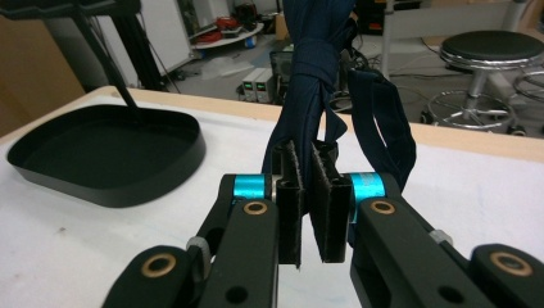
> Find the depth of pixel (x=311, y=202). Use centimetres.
9.6 cm
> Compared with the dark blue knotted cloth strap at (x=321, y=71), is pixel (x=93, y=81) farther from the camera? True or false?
true
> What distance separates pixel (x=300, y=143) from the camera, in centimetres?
10.4 cm
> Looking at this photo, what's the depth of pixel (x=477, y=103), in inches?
48.8 in
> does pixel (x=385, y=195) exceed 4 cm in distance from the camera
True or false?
true
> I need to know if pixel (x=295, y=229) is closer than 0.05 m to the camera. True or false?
false
